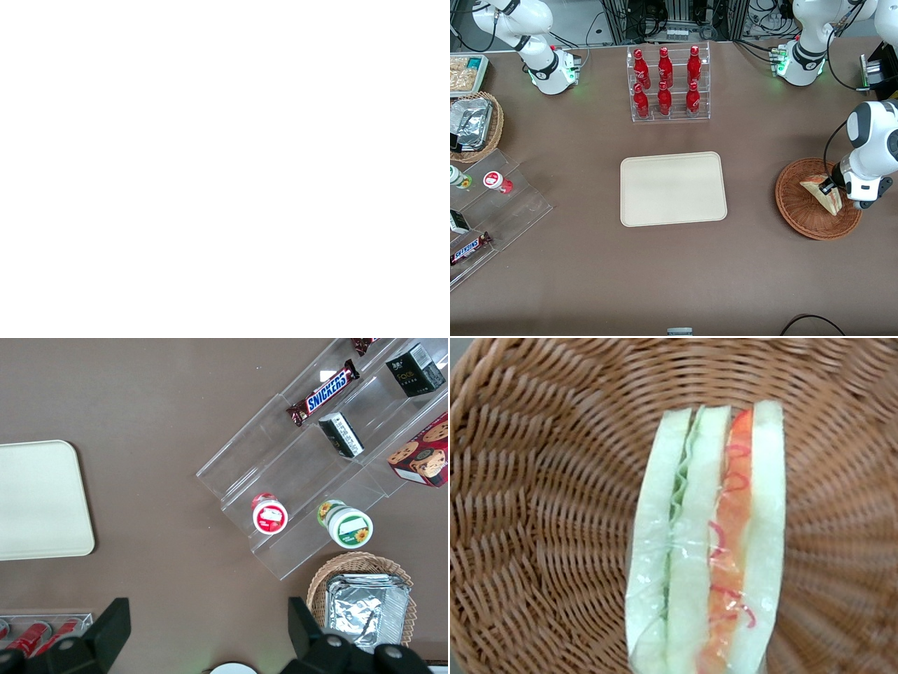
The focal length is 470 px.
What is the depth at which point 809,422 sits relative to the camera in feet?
0.810

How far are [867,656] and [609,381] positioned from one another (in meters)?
0.212

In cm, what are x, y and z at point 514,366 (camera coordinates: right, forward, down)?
(-7.3, 23.4, -6.5)

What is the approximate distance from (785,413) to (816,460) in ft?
0.100

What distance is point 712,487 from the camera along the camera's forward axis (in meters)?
0.153

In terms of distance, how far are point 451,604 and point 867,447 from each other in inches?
9.20

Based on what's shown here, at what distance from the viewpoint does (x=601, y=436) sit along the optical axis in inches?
10.62

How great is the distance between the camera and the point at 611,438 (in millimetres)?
270

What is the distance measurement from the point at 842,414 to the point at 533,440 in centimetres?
16.7

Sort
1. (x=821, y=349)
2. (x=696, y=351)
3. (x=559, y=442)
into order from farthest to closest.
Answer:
1. (x=559, y=442)
2. (x=696, y=351)
3. (x=821, y=349)

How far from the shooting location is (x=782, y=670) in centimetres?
27.4

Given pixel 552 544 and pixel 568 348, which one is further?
pixel 552 544

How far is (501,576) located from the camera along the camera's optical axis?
0.277 m

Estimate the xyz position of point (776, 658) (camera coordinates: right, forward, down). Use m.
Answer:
(0.062, 0.274, 0.093)

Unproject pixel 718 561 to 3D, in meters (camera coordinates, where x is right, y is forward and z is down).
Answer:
(0.014, 0.141, 0.017)

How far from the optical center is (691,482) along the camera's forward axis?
15.5cm

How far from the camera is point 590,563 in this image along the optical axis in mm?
281

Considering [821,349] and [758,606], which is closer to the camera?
[758,606]

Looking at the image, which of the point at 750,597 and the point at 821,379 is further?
the point at 821,379

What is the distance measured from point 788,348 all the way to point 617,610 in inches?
6.93

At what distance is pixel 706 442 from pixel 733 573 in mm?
48

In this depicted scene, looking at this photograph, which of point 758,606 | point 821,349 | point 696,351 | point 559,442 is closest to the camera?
point 758,606

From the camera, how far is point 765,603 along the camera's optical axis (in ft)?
0.442
